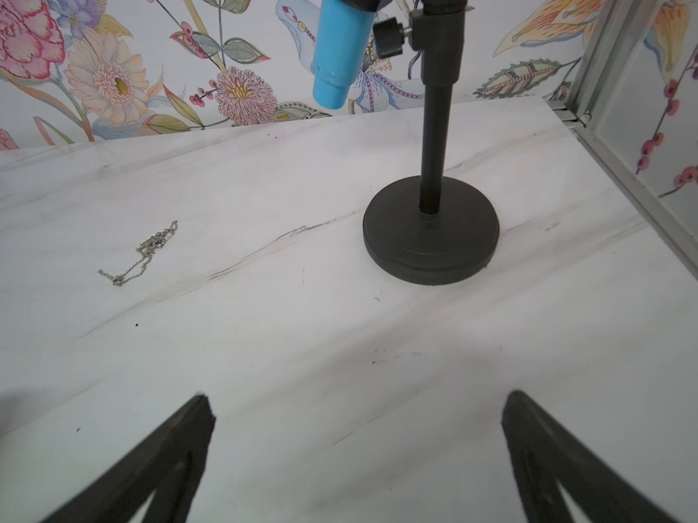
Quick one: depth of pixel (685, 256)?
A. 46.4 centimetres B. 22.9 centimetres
B
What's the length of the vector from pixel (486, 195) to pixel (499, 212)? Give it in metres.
0.024 metres
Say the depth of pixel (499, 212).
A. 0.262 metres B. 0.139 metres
A
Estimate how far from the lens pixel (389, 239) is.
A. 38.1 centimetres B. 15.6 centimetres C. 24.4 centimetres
C
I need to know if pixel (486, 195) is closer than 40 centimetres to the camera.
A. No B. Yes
B
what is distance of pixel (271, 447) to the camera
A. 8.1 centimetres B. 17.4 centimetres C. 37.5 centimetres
B
